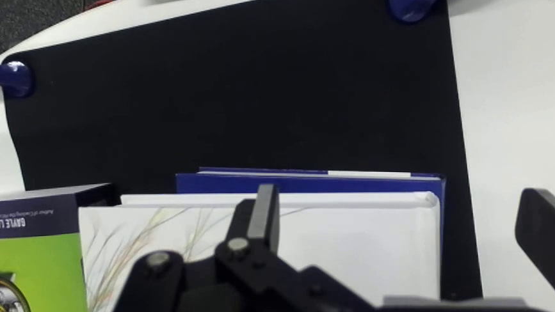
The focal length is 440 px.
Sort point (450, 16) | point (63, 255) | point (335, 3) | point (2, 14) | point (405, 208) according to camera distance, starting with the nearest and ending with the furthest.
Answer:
point (405, 208)
point (450, 16)
point (335, 3)
point (63, 255)
point (2, 14)

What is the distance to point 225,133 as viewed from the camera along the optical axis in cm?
34.7

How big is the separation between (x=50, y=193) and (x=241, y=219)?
0.920ft

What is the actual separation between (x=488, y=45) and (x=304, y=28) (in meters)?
0.13

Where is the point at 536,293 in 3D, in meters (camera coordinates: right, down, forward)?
(0.179, 0.096, 0.292)

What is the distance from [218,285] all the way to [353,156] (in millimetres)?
221

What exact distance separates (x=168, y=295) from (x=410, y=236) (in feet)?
0.41

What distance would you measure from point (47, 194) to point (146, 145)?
85 millimetres

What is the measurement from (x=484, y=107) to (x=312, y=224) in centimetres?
16.1

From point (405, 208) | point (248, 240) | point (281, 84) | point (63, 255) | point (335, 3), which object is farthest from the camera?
point (63, 255)

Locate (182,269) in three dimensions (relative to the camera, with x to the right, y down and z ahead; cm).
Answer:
(-2.3, 2.8, 11.1)

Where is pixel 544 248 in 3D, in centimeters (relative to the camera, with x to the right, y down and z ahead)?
(8.8, 3.0, 13.8)

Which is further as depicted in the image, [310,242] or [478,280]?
[478,280]

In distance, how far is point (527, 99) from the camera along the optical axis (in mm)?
278

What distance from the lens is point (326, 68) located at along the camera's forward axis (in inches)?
12.40

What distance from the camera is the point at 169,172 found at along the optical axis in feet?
1.21

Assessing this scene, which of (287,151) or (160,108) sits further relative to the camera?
(160,108)

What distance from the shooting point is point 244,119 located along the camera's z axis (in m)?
0.34

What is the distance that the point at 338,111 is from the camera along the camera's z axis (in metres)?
0.32

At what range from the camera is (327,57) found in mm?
314

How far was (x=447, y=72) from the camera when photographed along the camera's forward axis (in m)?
0.29

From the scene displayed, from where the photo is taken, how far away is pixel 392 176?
0.31 meters

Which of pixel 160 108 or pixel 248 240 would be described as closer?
pixel 248 240
